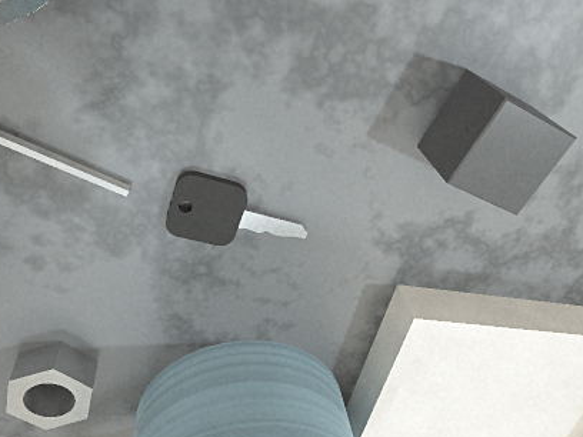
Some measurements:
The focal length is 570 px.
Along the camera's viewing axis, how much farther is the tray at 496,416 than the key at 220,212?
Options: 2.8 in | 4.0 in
2.8 in
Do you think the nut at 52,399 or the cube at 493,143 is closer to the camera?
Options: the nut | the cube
the cube
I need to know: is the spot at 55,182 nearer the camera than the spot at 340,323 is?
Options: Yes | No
Yes
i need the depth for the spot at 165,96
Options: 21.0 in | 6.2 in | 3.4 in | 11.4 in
6.2 in
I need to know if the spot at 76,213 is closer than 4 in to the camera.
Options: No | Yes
No
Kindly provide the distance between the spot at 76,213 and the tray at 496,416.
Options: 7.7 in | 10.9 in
7.7 in
